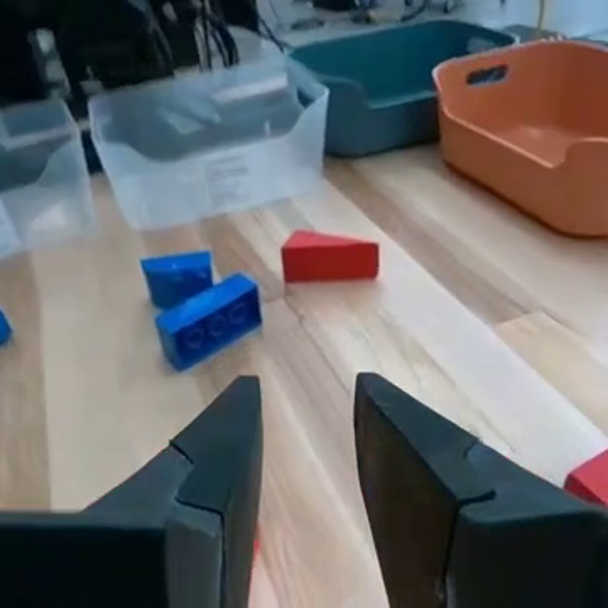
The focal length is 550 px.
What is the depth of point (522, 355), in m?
0.310
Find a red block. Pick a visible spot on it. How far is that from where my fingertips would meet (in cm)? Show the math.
Where the fingertips would meet: pixel (305, 403), depth ≈ 10.9 cm
Red block: pixel (320, 255), depth ≈ 37.2 cm
Ahead = object depth - fingertip depth = 37.2 - 10.9 = 26.3 cm
Right of the fingertips ≈ 3.5 cm
Down from the fingertips ≈ -5.4 cm
Distance = √(ahead² + right² + down²) = √(26.3² + 3.5² + (-5.4)²) = 27.1 cm
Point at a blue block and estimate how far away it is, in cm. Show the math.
Pixel: (218, 314)
Edge pixels: (162, 346), (257, 297)
Size in the image = √((257 - 162)² + (346 - 297)²) = 107 px
Physical size ≈ 6.6 cm
Depth = focal length × physical size / size in the image = 550 × 6.6 / 107 = 33.9 cm
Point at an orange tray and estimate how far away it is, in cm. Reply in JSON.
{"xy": [590, 103], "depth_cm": 47.9}
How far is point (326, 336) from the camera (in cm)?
34.0
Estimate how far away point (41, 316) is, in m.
0.392
